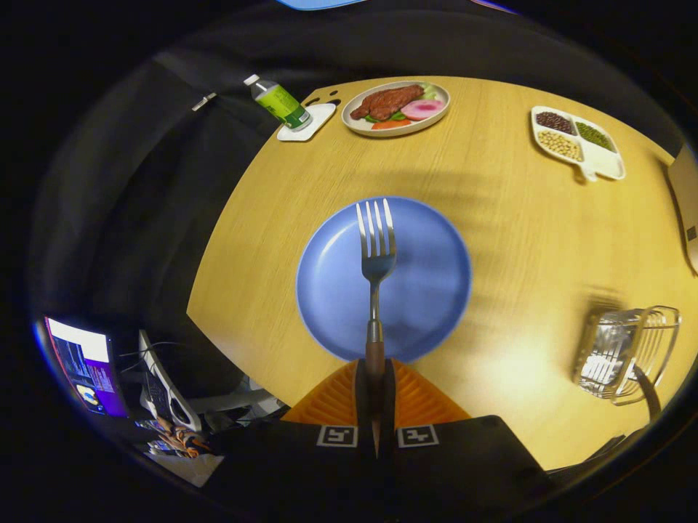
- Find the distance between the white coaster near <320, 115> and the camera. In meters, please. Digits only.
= 0.446
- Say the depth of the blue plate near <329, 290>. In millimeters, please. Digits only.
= 290
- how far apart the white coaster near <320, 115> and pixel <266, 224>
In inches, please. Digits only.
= 12.6
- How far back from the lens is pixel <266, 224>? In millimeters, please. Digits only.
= 393
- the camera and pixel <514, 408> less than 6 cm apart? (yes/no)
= No
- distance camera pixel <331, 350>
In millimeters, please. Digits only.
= 247
